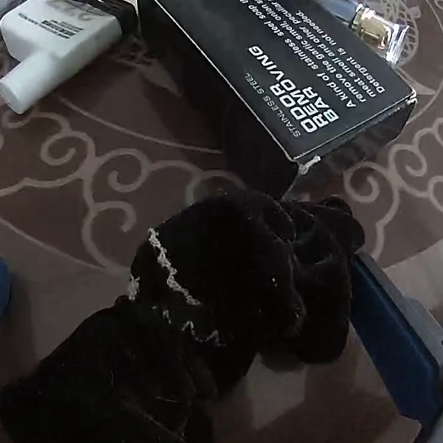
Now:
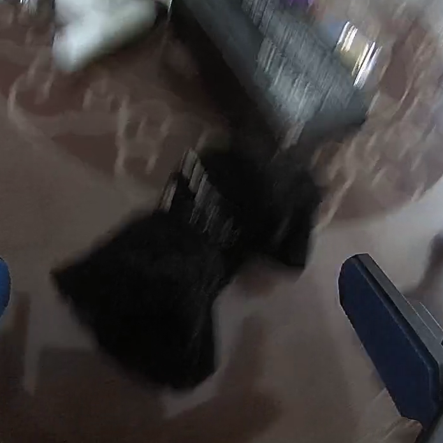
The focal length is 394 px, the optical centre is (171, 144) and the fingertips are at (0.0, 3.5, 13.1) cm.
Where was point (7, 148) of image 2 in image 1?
out of view
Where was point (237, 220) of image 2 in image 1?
[220, 305]
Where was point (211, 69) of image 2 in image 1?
[197, 85]
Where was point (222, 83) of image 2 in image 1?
[212, 99]
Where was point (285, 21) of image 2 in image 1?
[281, 8]
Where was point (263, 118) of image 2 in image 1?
[268, 133]
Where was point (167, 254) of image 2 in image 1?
[128, 375]
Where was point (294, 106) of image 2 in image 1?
[307, 109]
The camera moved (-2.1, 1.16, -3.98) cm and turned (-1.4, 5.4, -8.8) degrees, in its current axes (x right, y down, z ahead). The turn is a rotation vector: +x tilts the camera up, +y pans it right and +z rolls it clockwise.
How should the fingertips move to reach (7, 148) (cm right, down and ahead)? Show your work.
In image 1: out of view, so can't triangulate
Estimated depth: about 15.7 cm
Right of the camera: about -6.9 cm
Down from the camera: about 0.2 cm
Offset = (right, down, depth) - fingertips = (-6.9, 0.2, 15.7) - (0.0, 3.5, 13.1) = (-6.9, -3.3, 2.6) cm
Is that point where the fingertips would close? no
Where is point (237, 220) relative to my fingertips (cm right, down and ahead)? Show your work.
In image 1: (220, 305)
Lens distortion: too large to triangulate
Estimated depth: about 12.4 cm
Right of the camera = (x - centre x) * depth / focal length = (237 - 171) * 12.4 / 394 = 2.1 cm
Down from the camera = (y - centre y) * depth / focal length = (220 - 144) * 12.4 / 394 = 2.4 cm
Offset = (right, down, depth) - fingertips = (2.1, 2.4, 12.4) - (0.0, 3.5, 13.1) = (2.1, -1.1, -0.7) cm
Is that point where the fingertips would close? maybe
